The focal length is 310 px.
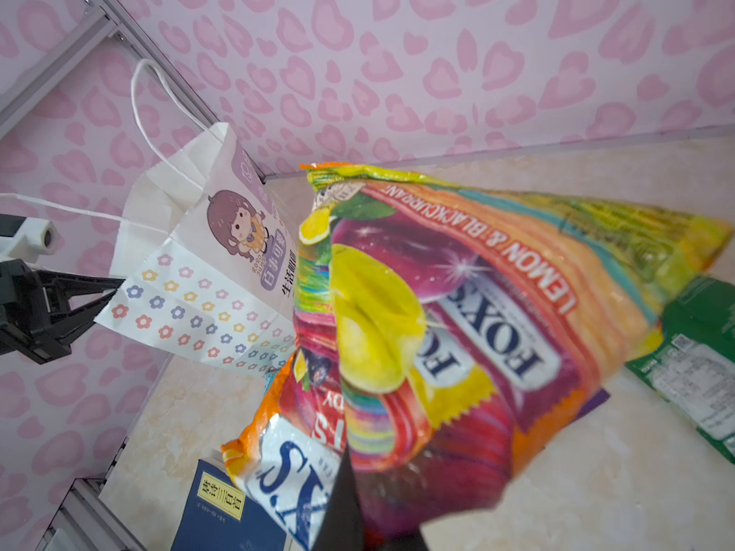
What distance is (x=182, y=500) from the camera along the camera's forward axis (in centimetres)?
47.4

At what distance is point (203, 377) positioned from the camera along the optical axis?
1.897ft

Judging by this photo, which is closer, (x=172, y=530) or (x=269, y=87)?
(x=172, y=530)

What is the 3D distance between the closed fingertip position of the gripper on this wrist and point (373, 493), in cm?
3.3

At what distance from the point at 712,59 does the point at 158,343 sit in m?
0.720

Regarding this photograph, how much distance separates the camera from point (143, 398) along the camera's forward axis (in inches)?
26.76

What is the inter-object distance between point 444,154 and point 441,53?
0.175 m

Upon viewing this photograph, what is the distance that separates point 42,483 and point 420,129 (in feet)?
3.009

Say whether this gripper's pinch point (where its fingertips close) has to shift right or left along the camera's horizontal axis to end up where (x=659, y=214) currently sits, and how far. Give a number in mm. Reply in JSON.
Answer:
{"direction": "right", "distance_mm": 76}

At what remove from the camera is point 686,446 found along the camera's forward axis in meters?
0.287

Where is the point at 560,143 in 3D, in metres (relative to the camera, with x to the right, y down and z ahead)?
(0.315, -0.201, 0.504)

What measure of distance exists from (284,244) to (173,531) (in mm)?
434

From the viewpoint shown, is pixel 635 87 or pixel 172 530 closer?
pixel 635 87

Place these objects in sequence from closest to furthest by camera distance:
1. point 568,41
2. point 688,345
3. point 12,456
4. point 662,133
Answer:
point 688,345 < point 568,41 < point 662,133 < point 12,456

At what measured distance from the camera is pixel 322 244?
10.0cm

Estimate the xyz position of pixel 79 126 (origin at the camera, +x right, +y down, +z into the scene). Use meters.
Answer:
(-0.524, -0.253, 0.559)

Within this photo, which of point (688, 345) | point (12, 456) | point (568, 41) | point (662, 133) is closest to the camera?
point (688, 345)

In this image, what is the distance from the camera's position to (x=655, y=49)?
379 mm

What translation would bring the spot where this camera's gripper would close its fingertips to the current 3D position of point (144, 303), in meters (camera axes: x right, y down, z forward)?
(-0.240, -0.023, 0.238)

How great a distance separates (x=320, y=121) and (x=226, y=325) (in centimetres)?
44.7

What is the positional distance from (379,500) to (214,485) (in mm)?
504

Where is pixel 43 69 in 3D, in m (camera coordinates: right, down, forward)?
(-0.518, -0.310, 0.493)

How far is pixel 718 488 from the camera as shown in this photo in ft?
0.873

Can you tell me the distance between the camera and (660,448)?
11.52 inches

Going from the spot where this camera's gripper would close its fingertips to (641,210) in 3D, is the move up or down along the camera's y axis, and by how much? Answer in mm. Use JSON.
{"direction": "up", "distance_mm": 67}

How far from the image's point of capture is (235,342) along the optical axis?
1.353 ft
